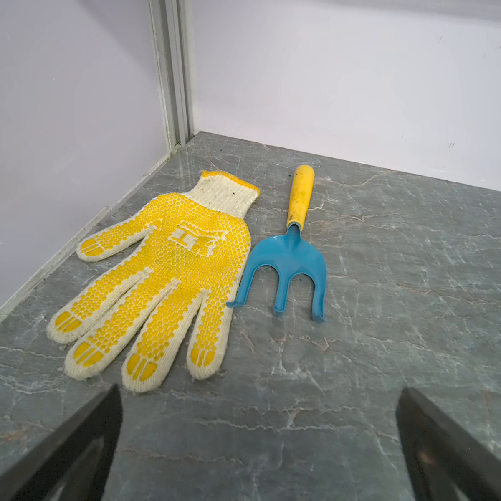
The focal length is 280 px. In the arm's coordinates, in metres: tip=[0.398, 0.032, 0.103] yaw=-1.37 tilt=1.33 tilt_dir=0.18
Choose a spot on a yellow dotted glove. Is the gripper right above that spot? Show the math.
Yellow dotted glove: pixel (158, 277)
Going straight down, the gripper lands at: (238, 477)
Offset right in the image ~ -0.072 m
Offset up in the image ~ 0.126 m
Image right, in the arm's axes = (cos(yaw), sin(yaw)) = (cos(-1.37), sin(-1.37)) = (0.199, -0.980)
Image up, in the arm's axes = (-sin(yaw), cos(yaw)) = (0.980, 0.199)
Move = offset right * image right + offset up * image up = -0.072 * (0.199, -0.980) + 0.126 * (0.980, 0.199) = (0.109, 0.096) m
New position = tip + move = (0.398, 0.032) + (0.109, 0.096) = (0.507, 0.128) m
Length of the move = sqrt(0.109**2 + 0.096**2) = 0.145 m
Lined up (within 0.02 m)? 0.145 >= 0.02, so no
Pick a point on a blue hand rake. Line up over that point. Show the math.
Blue hand rake: pixel (287, 264)
Going straight down, the gripper lands at: (238, 477)
Offset right in the image ~ 0.040 m
Offset up in the image ~ 0.144 m
Image right, in the arm's axes = (cos(yaw), sin(yaw)) = (cos(-1.37), sin(-1.37)) = (0.199, -0.980)
Image up, in the arm's axes = (-sin(yaw), cos(yaw)) = (0.980, 0.199)
Move = offset right * image right + offset up * image up = 0.040 * (0.199, -0.980) + 0.144 * (0.980, 0.199) = (0.149, -0.011) m
New position = tip + move = (0.398, 0.032) + (0.149, -0.011) = (0.547, 0.021) m
Length of the move = sqrt(0.149**2 + (-0.011)**2) = 0.149 m
Lined up to begin with (within 0.02 m)? 0.149 >= 0.02, so no
